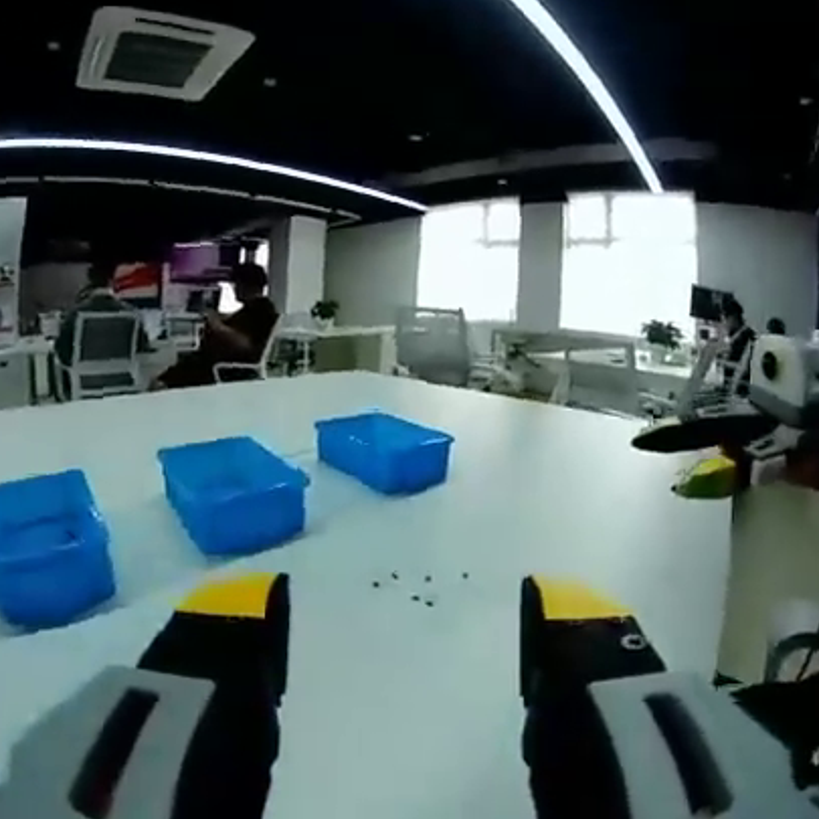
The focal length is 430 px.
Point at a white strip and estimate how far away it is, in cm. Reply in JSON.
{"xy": [557, 41], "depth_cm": 158.0}
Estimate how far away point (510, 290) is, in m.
5.05
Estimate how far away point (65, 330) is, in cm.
200.7
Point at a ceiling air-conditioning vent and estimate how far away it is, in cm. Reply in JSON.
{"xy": [174, 67], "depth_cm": 173.1}
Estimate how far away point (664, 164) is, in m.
3.38
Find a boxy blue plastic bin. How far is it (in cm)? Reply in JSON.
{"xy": [395, 456], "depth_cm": 48.1}
